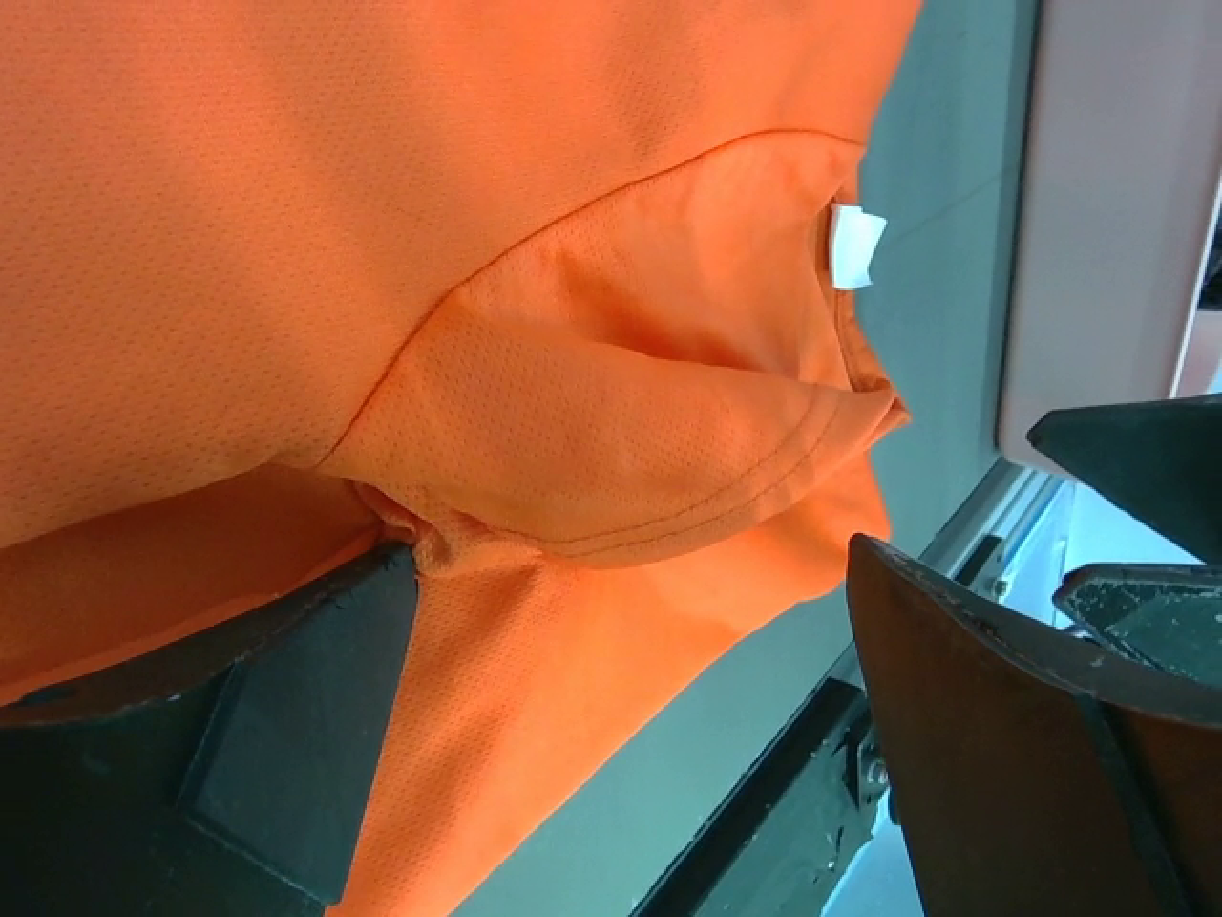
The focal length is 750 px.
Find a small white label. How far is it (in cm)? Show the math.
Position in the image: (854, 228)
Edges: (852, 288), (859, 206)
Apparent size = √((859 - 852)² + (288 - 206)²) = 82 px
Physical size ≈ 2.7 cm
Distance = focal length · physical size / apparent size = 750 · 2.7 / 82 = 24.7 cm
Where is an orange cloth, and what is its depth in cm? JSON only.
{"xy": [482, 262], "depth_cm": 13.8}
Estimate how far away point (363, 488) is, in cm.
13.9
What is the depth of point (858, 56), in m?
0.195
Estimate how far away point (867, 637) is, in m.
0.134
